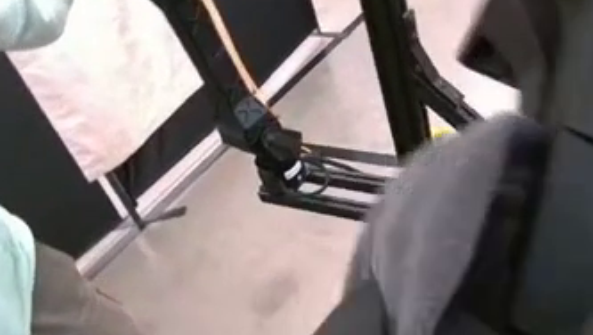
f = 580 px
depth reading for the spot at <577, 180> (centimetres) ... 9
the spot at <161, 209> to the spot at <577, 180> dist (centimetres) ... 258
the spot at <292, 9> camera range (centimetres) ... 334
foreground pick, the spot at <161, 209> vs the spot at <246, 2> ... spot at <161, 209>
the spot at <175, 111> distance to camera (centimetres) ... 264
